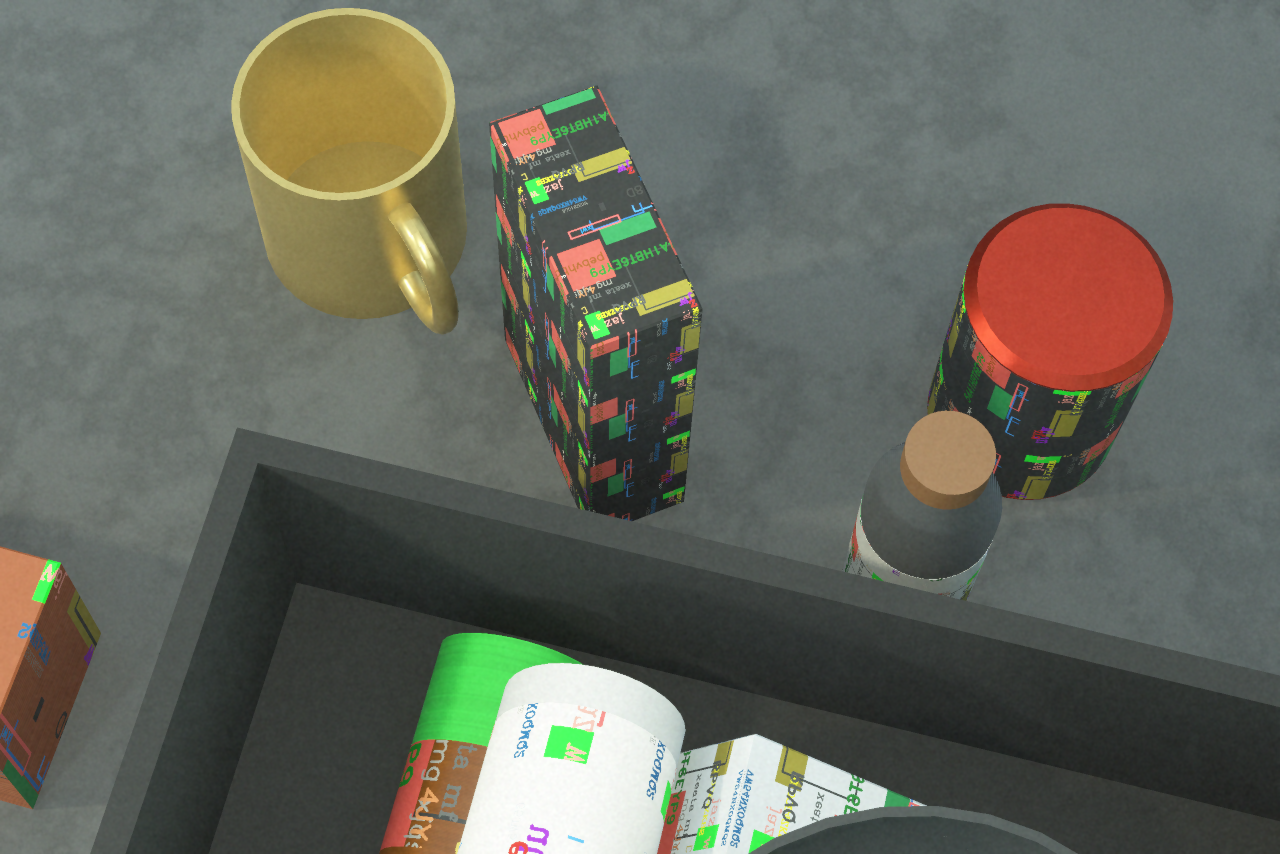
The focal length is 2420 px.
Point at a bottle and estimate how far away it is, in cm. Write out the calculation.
Location: (930, 508)
Endpoints: (867, 482), (1000, 519)
Apparent span = sqrt((1000 - 867)^2 + (519 - 482)^2) = 138 px
Physical span: about 4.7 cm
Depth = focal length * physical span / apparent span = 2420 * 4.7 / 138 = 82.4 cm
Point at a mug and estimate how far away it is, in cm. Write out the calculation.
Location: (355, 135)
Endpoints: (249, 184), (460, 164)
Apparent span = sqrt((460 - 249)^2 + (184 - 164)^2) = 212 px
Physical span: about 7.9 cm
Depth = focal length * physical span / apparent span = 2420 * 7.9 / 212 = 90.2 cm
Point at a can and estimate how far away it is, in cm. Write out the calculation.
Location: (1053, 342)
Endpoints: (955, 305), (1136, 395)
Apparent span = sqrt((1136 - 955)^2 + (395 - 305)^2) = 202 px
Physical span: about 7.2 cm
Depth = focal length * physical span / apparent span = 2420 * 7.2 / 202 = 86.3 cm
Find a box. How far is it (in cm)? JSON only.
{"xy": [595, 306], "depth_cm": 78.0}
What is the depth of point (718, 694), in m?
0.90
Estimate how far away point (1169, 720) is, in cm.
81.8
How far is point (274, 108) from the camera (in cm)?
93.6
